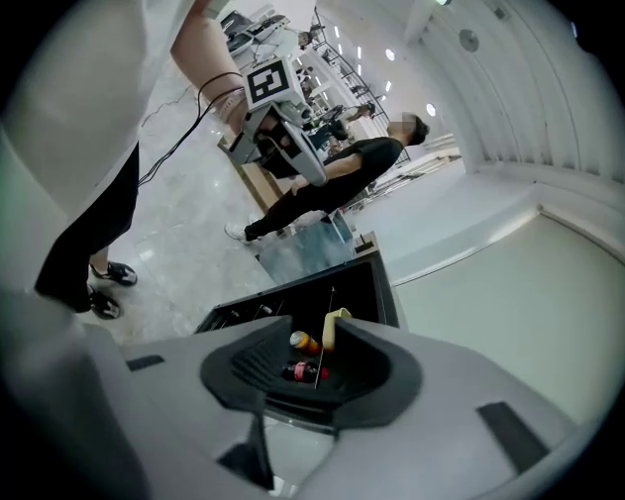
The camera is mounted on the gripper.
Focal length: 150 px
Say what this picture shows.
A tilted fisheye view from a gripper shows a dark container with a few small items in it, and people standing in a bright indoor space.
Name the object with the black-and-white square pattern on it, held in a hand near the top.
a hand-held gripper with a marker
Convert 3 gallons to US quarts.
Three US gallons is 12 US quarts.
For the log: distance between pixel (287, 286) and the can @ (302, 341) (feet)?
From pixel (287, 286) to the can @ (302, 341) it is 0.7 feet.
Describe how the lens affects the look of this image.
The wide fisheye lens bends straight lines and leaves the corners dark.
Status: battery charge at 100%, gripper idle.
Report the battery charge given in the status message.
100%
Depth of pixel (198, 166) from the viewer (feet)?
The camera depth at pixel (198, 166) is 3.6 feet.
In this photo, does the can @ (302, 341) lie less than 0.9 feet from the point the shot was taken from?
no
